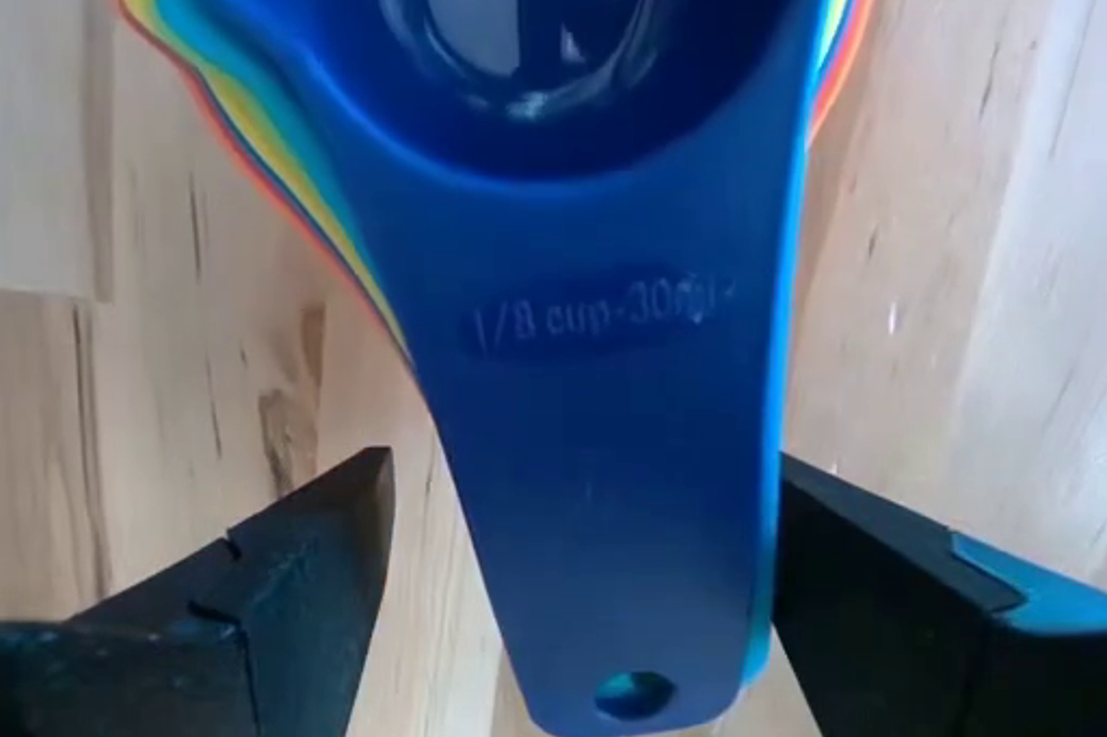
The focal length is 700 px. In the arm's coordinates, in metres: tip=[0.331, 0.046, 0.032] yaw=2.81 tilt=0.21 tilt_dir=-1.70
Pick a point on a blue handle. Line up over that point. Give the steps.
Blue handle: at (615, 502)
Spot straight below the gripper: (574, 474)
Gap right in the picture ≈ 0.003 m
Gap up in the picture ≈ 0.004 m
Picture right, in the arm's axes = (cos(yaw), sin(yaw)) = (cos(2.81), sin(2.81)) = (-0.946, 0.326)
Picture up, in the arm's axes = (-sin(yaw), cos(yaw)) = (-0.326, -0.946)
Move = gap right · picture right + gap up · picture up = 0.003 · (-0.946, 0.326) + 0.004 · (-0.326, -0.946) = (-0.004, -0.003) m
Goal = tip + move = (0.331, 0.046) + (-0.004, -0.003) = (0.327, 0.043) m
Distance to move = √((-0.004)² + (-0.003)²) = 0.005 m
Already lined up (within 0.02 m)? 0.005 < 0.02, so yes
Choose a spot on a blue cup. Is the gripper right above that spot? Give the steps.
Blue cup: at (599, 94)
Spot straight below the gripper: (574, 474)
Gap right in the picture ≈ 0.000 m
Gap up in the picture ≈ 0.050 m
Picture right, in the arm's axes = (cos(yaw), sin(yaw)) = (cos(2.81), sin(2.81)) = (-0.946, 0.326)
Picture up, in the arm's axes = (-sin(yaw), cos(yaw)) = (-0.326, -0.946)
Move = gap right · picture right + gap up · picture up = 0.000 · (-0.946, 0.326) + 0.050 · (-0.326, -0.946) = (-0.016, -0.047) m
Goal = tip + move = (0.331, 0.046) + (-0.016, -0.047) = (0.315, -0.001) m
Distance to move = √((-0.016)² + (-0.047)²) = 0.050 m
Lined up (within 0.02 m)? 0.050 ≥ 0.02, so no
